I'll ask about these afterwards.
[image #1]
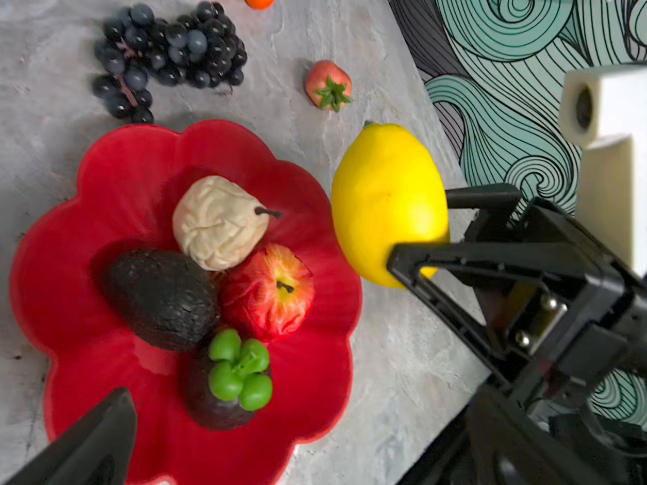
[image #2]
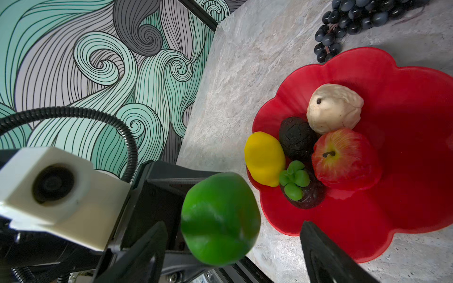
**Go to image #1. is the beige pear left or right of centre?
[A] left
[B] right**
[A]

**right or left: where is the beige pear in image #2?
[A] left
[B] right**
[B]

